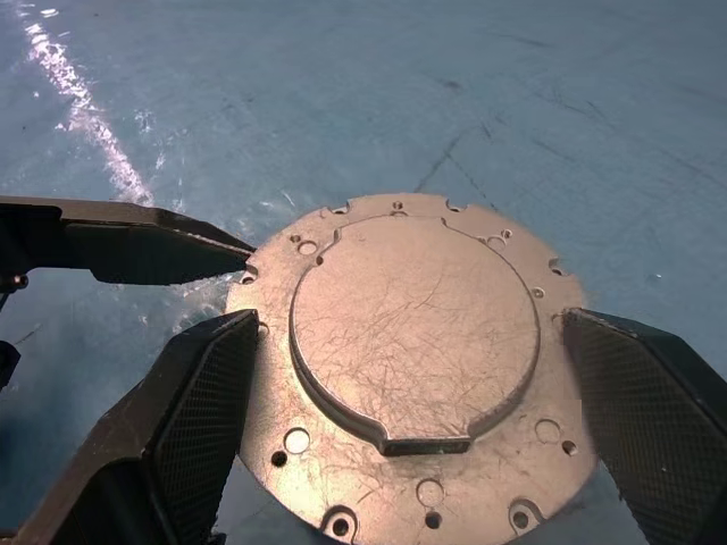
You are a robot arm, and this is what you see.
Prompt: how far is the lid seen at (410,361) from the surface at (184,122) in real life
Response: About 206 millimeters

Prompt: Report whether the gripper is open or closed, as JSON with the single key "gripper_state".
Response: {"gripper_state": "open"}

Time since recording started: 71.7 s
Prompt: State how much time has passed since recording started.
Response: 71.7 seconds have passed since recording started.

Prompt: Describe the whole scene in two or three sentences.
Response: A round, scratched metal part with a raised center and holes around its rim sits between dark, textured gripper fingers. Behind it is a worn blue surface with scuffs and a pale streak at the upper left. Another dark piece of hardware reaches in from the left edge.

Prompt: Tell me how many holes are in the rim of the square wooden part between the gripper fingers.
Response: The part between the fingers is round and metal, not square and wooden, and its rim has many holes.

